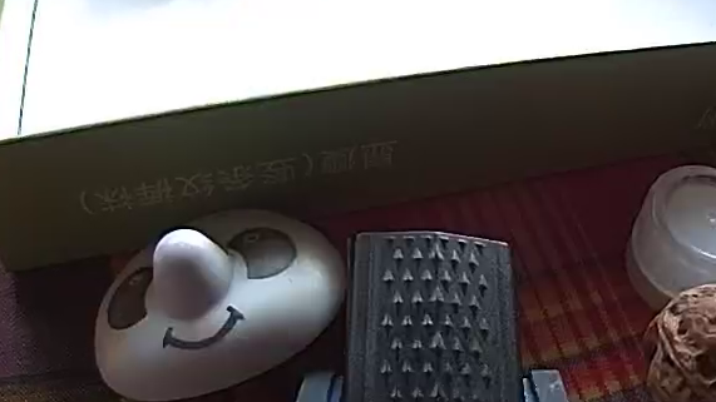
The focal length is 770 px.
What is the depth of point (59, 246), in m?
0.14
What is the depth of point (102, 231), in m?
0.14
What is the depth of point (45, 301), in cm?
13.6
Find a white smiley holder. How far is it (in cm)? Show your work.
Location: (230, 294)
Edge pixels: (182, 228), (248, 379)
Size in pixels = sqrt((248 - 182)**2 + (379 - 228)**2) = 165 px
Physical size ~ 2.5 cm
Distance = focal length * physical size / size in pixels = 770 * 2.5 / 165 = 11.7 cm
